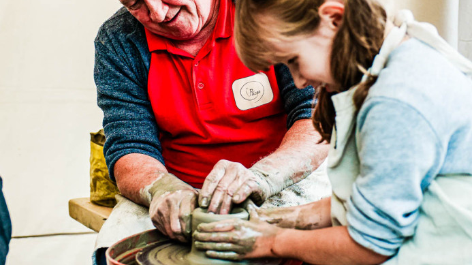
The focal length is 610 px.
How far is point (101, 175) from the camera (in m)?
2.625
